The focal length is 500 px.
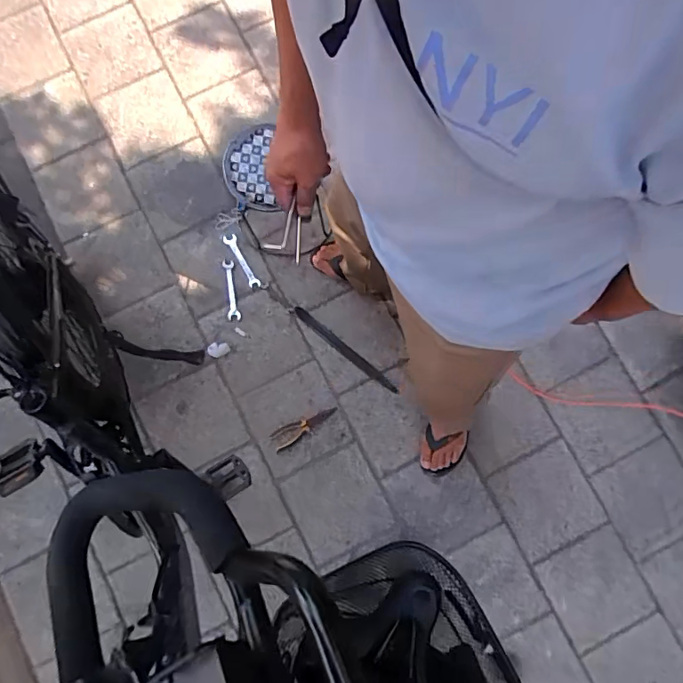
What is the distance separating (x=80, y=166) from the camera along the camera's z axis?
58.41 inches

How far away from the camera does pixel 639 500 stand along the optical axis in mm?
1324

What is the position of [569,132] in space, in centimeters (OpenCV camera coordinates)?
(9.1, -8.3, 20.2)

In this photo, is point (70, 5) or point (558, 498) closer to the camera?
point (558, 498)

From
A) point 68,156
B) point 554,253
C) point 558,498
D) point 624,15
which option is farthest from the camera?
point 68,156

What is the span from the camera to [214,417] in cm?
137.7

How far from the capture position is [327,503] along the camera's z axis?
1.319 metres

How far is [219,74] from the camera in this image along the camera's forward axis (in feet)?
4.951

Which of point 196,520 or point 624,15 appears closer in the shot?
point 624,15

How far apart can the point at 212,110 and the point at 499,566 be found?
1505 millimetres

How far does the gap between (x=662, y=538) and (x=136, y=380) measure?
4.770 ft

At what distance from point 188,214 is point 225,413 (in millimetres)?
580

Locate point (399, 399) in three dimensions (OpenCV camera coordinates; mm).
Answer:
(160, 161, 1377)

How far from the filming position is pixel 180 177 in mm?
1480

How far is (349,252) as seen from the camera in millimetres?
1088

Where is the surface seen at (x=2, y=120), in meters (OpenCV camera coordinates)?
(-1.015, -0.660, 1.529)

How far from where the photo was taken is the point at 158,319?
1.402 meters

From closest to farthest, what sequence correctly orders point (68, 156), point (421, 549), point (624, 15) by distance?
point (624, 15)
point (421, 549)
point (68, 156)

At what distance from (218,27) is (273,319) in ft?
3.020

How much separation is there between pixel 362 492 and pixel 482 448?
338 mm

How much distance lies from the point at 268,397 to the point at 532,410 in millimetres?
722

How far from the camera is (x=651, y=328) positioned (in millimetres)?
1368

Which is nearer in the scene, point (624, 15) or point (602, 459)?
point (624, 15)
